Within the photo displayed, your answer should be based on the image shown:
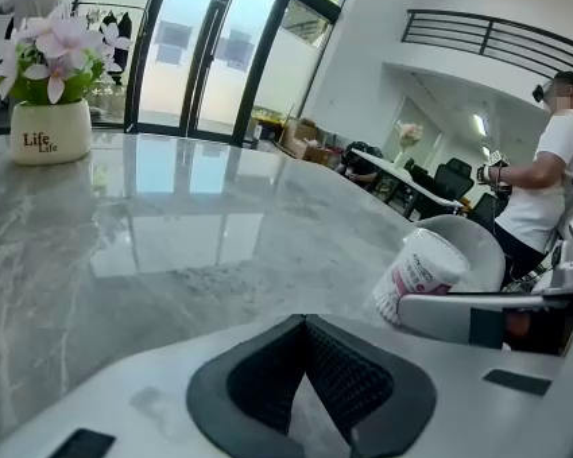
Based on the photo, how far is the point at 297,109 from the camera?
3.04 m

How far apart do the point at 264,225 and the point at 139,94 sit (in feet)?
9.62

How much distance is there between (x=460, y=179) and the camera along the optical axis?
77.30 inches

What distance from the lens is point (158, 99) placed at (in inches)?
81.32

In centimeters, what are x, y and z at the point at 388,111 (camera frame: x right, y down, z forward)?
(214.8, -248.9, 360.3)

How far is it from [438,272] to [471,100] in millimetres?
4867

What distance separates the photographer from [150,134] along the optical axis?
2.27m

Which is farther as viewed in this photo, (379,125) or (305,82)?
(379,125)

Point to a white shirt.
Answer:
(527, 214)

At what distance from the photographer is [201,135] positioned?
2619mm

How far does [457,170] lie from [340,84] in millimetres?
2234

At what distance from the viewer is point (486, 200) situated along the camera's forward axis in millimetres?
1770

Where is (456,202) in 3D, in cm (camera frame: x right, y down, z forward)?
(111.5, -16.1, 108.7)

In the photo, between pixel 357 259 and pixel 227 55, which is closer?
pixel 357 259

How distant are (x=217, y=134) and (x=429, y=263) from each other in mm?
3143

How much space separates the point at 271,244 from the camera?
0.21m

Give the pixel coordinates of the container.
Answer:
[419, 272]

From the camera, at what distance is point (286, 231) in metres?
0.23

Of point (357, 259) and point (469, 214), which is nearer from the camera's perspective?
point (357, 259)
